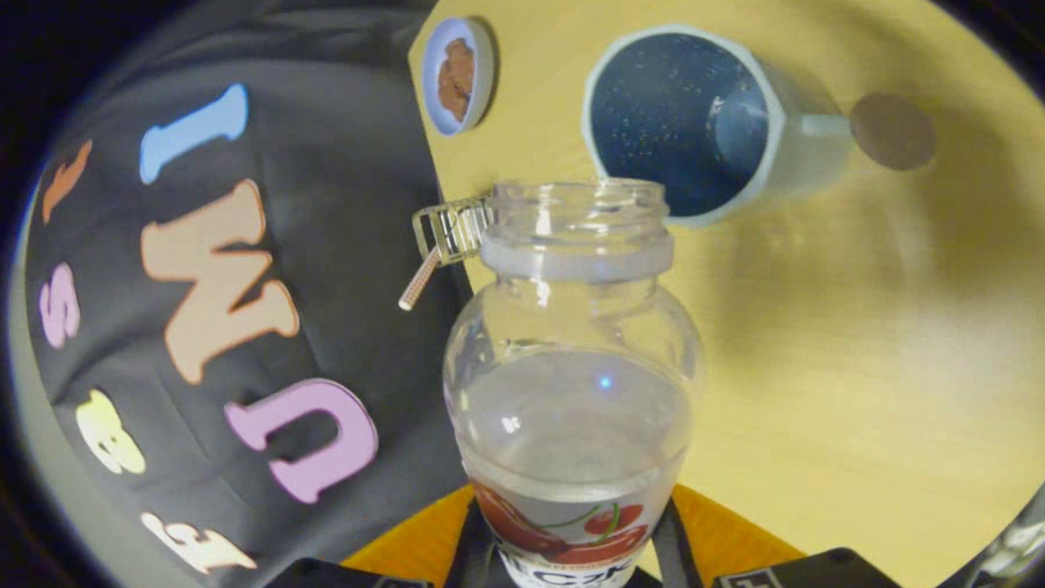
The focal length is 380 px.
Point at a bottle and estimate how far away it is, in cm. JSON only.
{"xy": [573, 343], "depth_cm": 7.9}
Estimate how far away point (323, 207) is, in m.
0.542
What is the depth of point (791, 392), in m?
0.231
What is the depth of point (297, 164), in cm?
48.4
